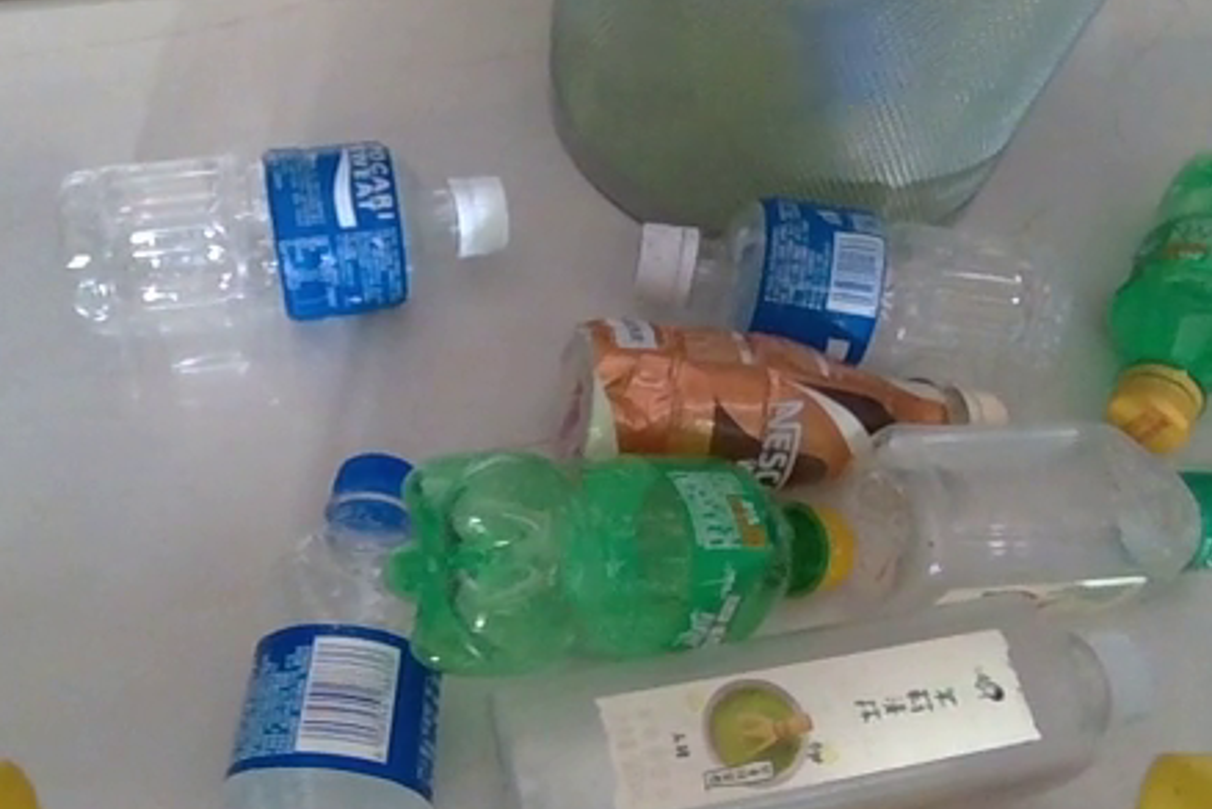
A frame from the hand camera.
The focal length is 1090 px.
Moving the green bottle located at x=611, y=559 toward the white-labelled bottle located at x=815, y=733: is that a move to the left or to the right in this view?
Right.

To reach the brown bottle located at x=746, y=401, does the blue-labelled bottle located at x=324, y=746 need to go left or right, judging by the image?
Right.

Toward the green bottle located at x=611, y=559, does the blue-labelled bottle located at x=324, y=746 need to move up or down in the image?
Up.

For the brown bottle located at x=746, y=401 to reach the white-labelled bottle located at x=815, y=733, which vertical direction in the image does it need to move?
Down.

